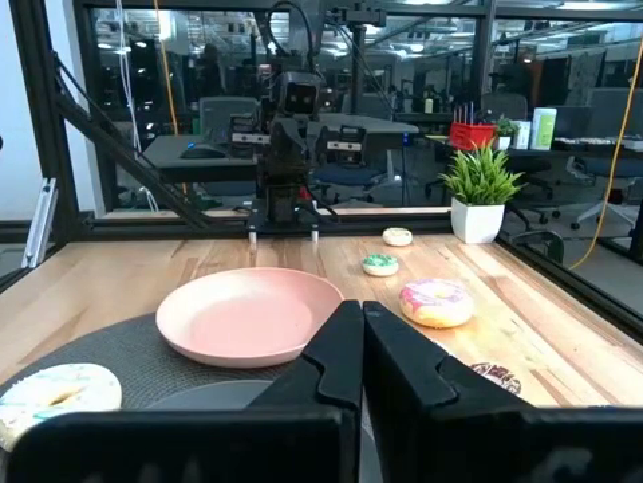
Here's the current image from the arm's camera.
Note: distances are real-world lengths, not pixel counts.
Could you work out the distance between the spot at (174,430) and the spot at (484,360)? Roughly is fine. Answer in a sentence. They're about 440 mm apart.
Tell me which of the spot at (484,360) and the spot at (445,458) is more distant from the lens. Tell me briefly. The spot at (484,360), by depth.
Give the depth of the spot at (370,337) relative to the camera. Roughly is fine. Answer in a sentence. I'd estimate 84 mm.
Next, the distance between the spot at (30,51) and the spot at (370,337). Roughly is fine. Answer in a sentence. I'd say 769 mm.
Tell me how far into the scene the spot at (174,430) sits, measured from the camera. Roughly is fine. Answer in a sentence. I'd estimate 34 mm.
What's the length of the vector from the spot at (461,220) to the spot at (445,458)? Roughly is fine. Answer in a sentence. It's about 740 mm.
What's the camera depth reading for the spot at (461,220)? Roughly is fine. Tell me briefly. Approximately 754 mm.
